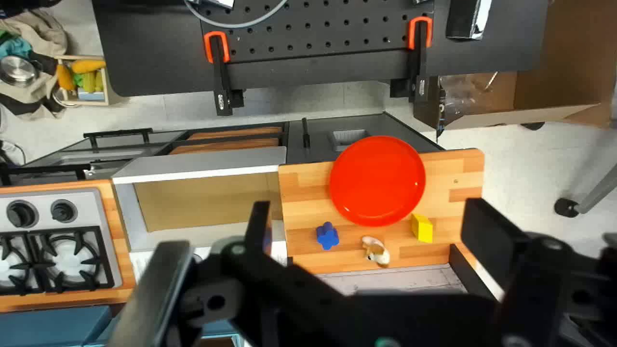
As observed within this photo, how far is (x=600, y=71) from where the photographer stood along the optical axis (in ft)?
2.924

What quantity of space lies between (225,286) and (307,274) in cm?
3.1

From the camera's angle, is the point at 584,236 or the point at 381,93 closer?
the point at 381,93

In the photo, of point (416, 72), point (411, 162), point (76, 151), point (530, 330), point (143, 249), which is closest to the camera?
point (530, 330)

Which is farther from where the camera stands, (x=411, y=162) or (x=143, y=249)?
(x=143, y=249)

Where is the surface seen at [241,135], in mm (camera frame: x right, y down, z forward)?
(-210, -122, 1097)

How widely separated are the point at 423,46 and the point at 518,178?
1.032m

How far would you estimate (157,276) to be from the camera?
9.8 centimetres

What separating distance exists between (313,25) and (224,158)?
16.44 inches

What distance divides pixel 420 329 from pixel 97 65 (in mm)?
1273

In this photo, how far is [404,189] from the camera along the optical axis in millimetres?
691

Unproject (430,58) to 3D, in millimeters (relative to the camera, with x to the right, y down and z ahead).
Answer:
(173, -166, 502)

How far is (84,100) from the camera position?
1.157 metres

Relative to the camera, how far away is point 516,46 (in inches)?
19.47

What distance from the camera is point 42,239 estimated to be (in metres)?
0.724

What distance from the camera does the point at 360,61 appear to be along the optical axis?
0.500 meters

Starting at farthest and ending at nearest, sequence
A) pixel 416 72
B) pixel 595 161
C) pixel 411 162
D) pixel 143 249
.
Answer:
1. pixel 595 161
2. pixel 143 249
3. pixel 411 162
4. pixel 416 72

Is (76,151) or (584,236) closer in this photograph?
(76,151)

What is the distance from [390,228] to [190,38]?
0.498 meters

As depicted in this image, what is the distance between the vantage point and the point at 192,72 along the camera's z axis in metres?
0.512

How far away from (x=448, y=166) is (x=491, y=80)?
655 mm

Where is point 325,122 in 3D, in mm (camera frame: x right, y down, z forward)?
(54, -173, 1155)

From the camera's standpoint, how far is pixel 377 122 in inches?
42.04
